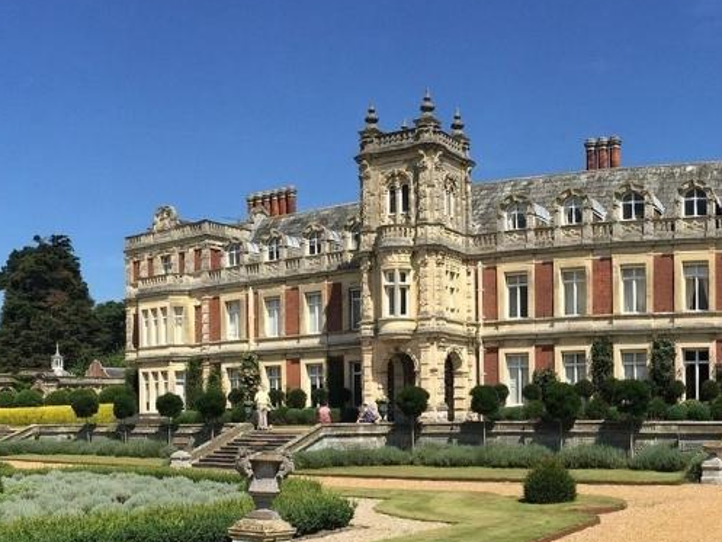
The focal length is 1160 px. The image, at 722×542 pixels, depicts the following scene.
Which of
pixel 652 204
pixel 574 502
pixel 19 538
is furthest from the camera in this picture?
pixel 652 204

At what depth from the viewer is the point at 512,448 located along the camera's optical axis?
34523 millimetres

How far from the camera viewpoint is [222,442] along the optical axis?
41.2 metres

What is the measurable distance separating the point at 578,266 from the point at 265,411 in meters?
12.7

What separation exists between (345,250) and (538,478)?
2536 cm

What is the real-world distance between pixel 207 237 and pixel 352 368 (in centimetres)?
1112

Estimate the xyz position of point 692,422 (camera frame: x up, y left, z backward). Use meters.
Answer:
(-4.45, -9.73, -33.75)

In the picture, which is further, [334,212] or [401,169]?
[334,212]

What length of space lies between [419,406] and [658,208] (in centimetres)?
1179

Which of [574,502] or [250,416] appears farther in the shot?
[250,416]

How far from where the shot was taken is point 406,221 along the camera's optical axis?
43.2 metres

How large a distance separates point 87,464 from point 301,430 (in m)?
7.54

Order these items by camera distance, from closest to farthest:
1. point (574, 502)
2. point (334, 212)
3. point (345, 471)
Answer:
point (574, 502), point (345, 471), point (334, 212)

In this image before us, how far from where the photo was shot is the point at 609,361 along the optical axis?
41795 millimetres

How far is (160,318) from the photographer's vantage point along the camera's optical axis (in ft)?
182

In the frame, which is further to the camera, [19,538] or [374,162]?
[374,162]

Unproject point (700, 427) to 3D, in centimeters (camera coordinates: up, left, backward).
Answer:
(-453, -978, -3306)

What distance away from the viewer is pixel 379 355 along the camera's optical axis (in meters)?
43.8

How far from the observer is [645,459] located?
31.5 meters

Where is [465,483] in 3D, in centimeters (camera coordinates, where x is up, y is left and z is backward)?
(-548, -271, -3013)

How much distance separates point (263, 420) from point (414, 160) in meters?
10.9

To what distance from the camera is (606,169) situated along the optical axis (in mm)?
45226

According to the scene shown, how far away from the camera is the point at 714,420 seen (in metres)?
36.0
